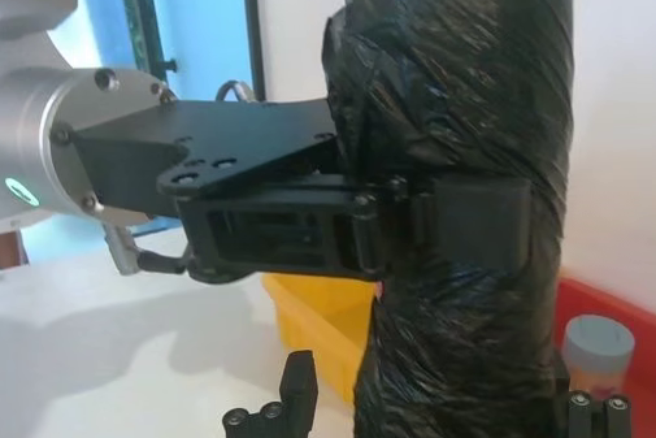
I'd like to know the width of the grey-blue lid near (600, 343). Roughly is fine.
0.05 m
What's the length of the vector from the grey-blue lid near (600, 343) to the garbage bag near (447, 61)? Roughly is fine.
0.31 m
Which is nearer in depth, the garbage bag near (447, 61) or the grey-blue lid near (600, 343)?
the garbage bag
